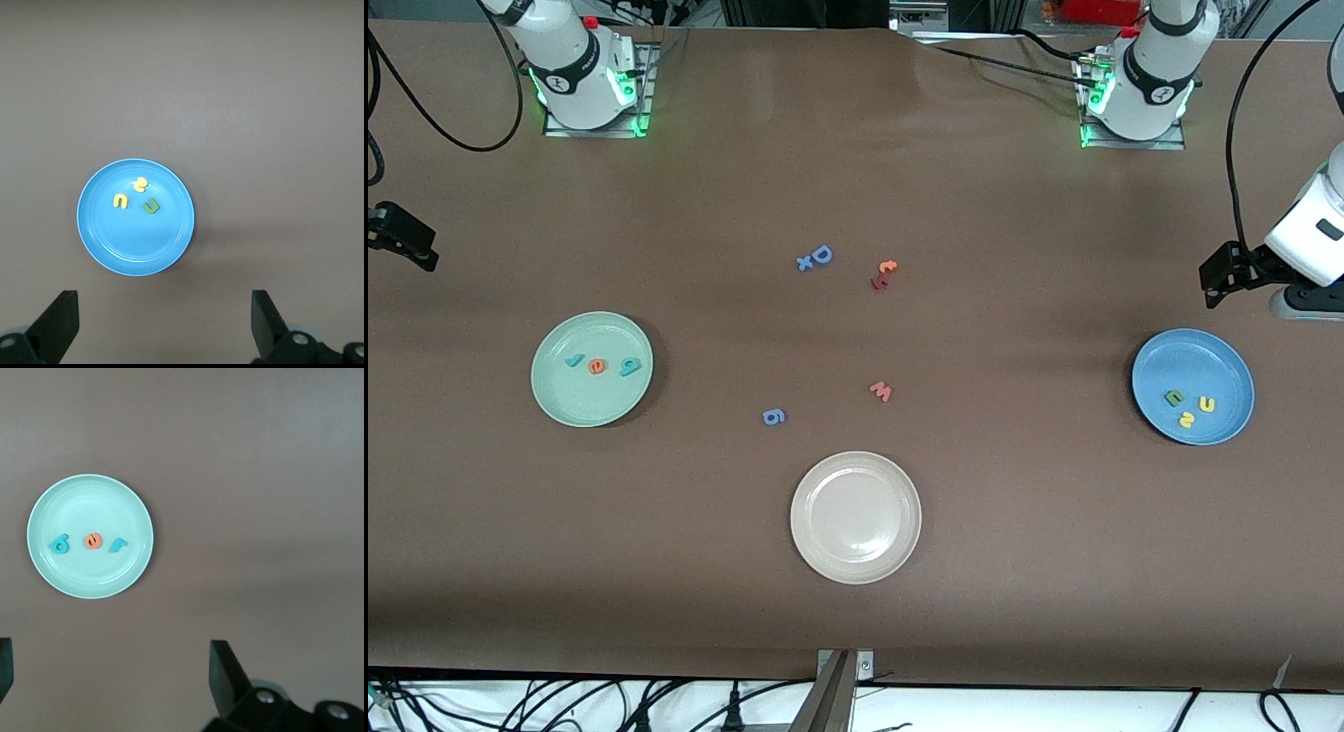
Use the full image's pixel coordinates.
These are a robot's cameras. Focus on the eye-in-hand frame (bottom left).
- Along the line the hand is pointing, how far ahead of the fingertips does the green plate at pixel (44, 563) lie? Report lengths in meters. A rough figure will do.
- 0.38 meters
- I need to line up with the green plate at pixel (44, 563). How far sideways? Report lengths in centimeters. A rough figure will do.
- left by 13 centimeters
